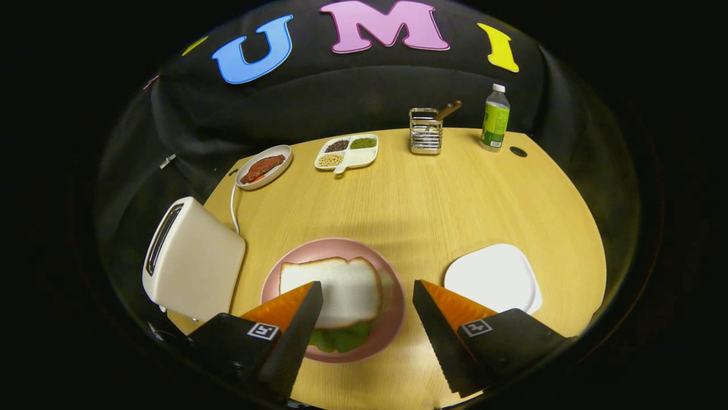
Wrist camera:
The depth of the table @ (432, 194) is 34.0 centimeters.
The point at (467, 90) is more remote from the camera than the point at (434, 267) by 18.6 centimeters.
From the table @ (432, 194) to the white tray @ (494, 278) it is 20.7 centimeters.
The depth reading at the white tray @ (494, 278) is 20.9 centimeters.
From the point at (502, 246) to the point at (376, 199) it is 24.7 centimeters.
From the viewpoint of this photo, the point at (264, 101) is 46.8 centimeters away.
